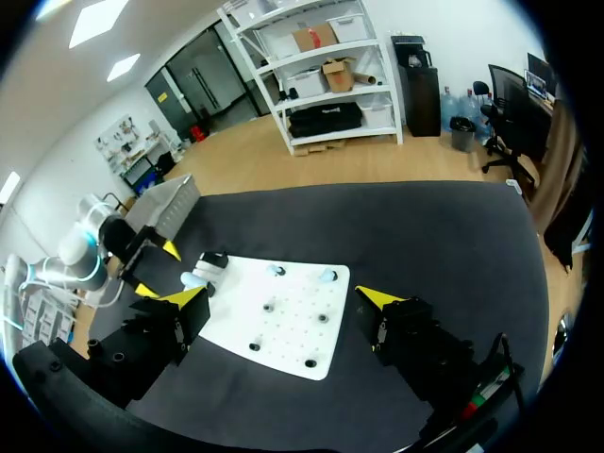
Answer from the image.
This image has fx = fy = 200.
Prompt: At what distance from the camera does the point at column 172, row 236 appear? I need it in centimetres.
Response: It's roughly 49.4 centimetres from the lens.

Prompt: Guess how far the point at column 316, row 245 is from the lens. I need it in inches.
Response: 12.4 inches, roughly.

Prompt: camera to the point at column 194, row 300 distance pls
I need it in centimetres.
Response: 8.7 centimetres, roughly.

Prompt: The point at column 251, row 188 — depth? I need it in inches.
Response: About 75.0 inches.

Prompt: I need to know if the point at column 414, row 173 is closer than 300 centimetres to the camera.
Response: Yes.

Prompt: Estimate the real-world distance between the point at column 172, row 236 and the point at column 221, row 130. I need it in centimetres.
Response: ~414.2 centimetres

